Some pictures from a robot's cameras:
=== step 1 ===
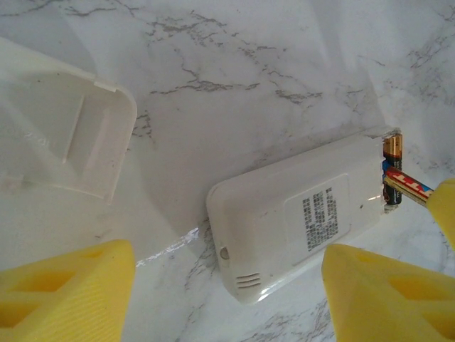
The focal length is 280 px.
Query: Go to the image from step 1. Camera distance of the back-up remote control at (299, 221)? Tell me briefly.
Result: 120 millimeters, roughly.
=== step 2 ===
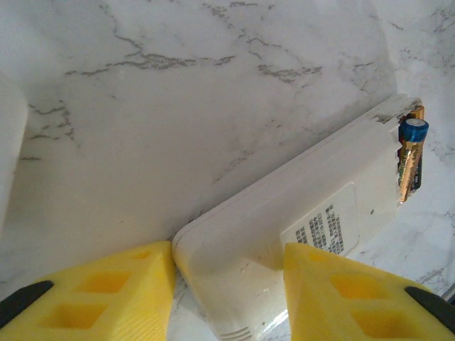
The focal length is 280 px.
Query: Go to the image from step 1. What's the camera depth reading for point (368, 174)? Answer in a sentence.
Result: It's roughly 141 millimeters from the lens.
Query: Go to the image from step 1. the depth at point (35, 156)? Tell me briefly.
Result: Somewhere near 86 millimeters.
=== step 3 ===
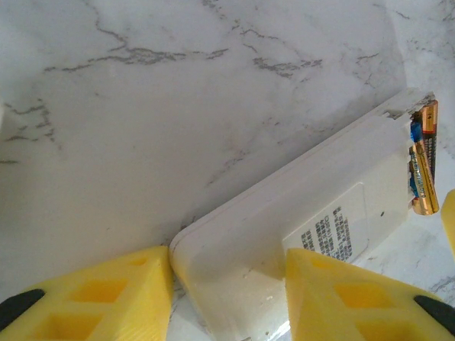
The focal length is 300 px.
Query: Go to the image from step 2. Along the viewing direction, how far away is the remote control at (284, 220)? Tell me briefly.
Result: 89 millimeters.
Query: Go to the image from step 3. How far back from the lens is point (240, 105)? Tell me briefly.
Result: Close to 94 millimeters.
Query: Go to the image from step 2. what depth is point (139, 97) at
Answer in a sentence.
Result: I'd estimate 76 millimeters.
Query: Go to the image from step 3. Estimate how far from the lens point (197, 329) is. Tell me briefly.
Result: Looks like 105 millimeters.
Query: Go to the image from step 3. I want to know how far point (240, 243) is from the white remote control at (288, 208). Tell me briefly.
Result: Somewhere around 19 millimeters.
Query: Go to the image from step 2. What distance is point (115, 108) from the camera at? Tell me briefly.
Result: Looks like 74 millimeters.
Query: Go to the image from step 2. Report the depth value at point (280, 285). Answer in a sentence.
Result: It's about 93 millimeters away.
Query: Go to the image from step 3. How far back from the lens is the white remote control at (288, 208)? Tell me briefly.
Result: Somewhere near 90 millimeters.
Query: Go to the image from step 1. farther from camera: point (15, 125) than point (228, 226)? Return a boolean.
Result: False
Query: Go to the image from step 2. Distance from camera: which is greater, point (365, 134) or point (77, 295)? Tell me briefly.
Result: Point (365, 134), I'd say.
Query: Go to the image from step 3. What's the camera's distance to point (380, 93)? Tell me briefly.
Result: Around 127 millimeters.
